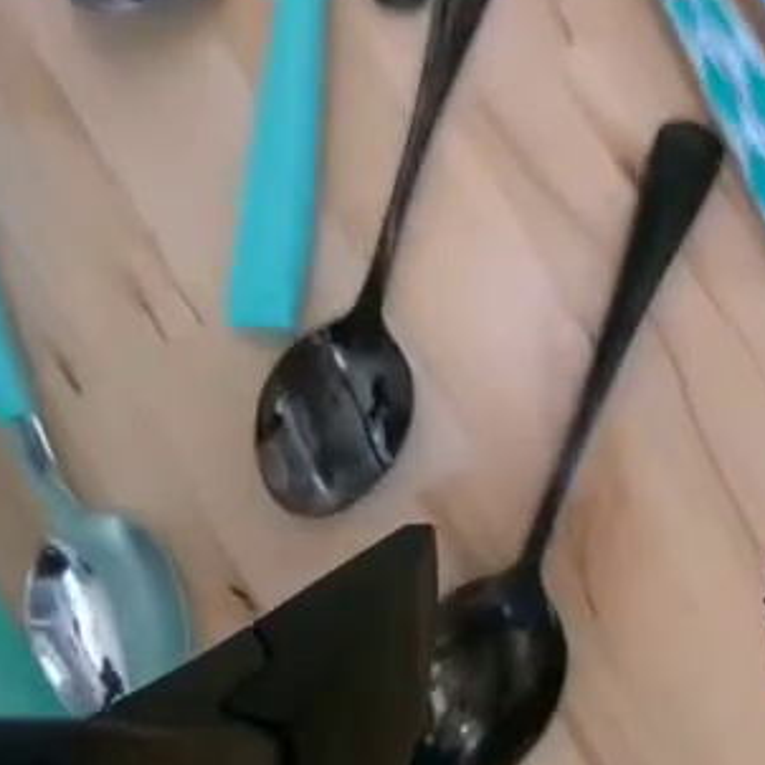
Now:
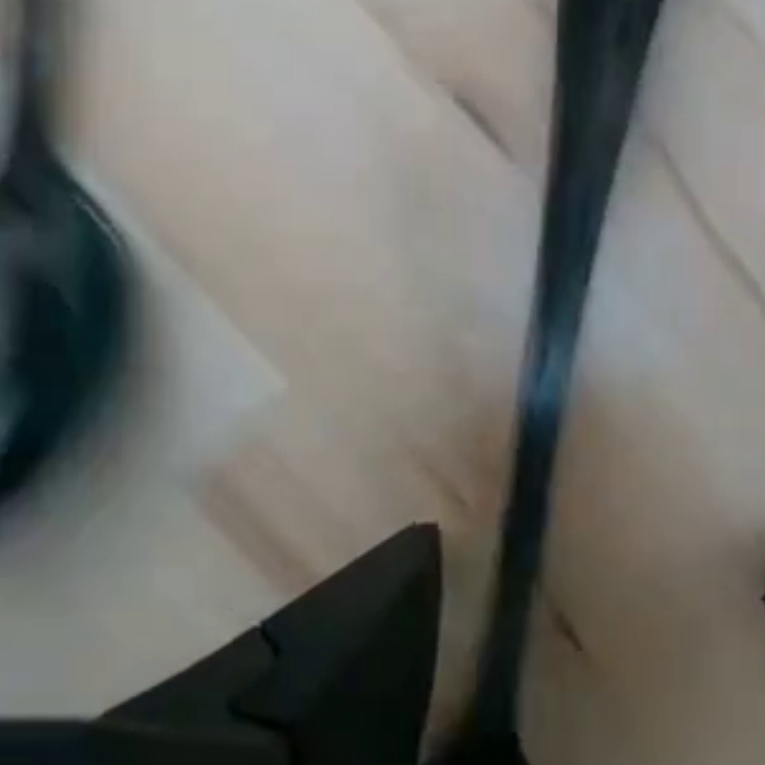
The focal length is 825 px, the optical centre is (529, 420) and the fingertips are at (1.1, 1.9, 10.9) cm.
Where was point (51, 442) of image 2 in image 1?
[391, 464]
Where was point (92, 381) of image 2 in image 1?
[396, 436]
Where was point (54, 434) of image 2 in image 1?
[392, 461]
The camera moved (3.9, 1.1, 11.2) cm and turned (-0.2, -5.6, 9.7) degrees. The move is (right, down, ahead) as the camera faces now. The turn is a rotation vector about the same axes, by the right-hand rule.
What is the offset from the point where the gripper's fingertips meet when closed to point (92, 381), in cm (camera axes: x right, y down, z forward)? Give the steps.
Same point in image 1: (396, 436)
Lens distortion: small
With the camera's turn undone = (396, 436) rotated by (0.2, 5.6, -9.7) degrees = (482, 448)
Disparity in x = 482 - 92 = 390 px
Pixels from centre = 482 - 529 = -47 px
Depth = (focal length * move right - pixels from centre * move ahead) / disparity = (825 * 3.9 - (-47) * 11.2) / 390 = (3217.5 - (-526.4)) / 390 = 3743.9 / 390 = 9.6 cm
Right of the camera = (x - centre x) * depth / focal length = (92 - 529) * 9.6 / 825 = -5.1 cm
Down from the camera = (y - centre y) * depth / focal length = (381 - 420) * 9.6 / 825 = -0.5 cm
From the fingertips = (right, down, depth) - fingertips = (-5.1, -0.5, 9.6) - (1.1, 1.9, 10.9) = (-6.2, -2.4, -1.3) cm
Is that point where the fingertips would close? no
